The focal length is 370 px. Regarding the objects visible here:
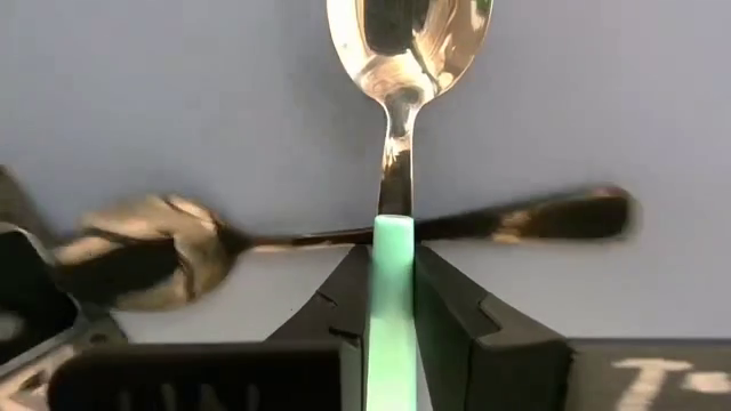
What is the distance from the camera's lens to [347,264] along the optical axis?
0.300ft

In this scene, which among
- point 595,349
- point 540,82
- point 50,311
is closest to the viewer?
point 595,349

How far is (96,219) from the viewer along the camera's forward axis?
116 mm

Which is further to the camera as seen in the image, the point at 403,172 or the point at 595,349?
the point at 403,172

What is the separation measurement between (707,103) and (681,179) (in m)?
0.020

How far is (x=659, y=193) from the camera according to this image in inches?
3.90

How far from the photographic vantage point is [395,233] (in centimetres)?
9.3

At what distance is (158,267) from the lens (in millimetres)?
118

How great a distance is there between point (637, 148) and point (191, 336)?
0.152 m

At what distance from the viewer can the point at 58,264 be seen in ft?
0.387

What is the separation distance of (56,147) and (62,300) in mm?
53

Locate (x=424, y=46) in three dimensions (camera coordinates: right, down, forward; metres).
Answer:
(0.015, -0.040, 0.093)

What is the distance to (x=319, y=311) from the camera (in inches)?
2.67

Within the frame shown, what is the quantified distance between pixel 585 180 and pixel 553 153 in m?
0.012

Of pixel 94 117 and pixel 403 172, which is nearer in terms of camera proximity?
pixel 403 172

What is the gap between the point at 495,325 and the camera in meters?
0.063

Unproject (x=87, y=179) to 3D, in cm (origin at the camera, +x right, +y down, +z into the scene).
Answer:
(-9.7, -0.9, 12.9)
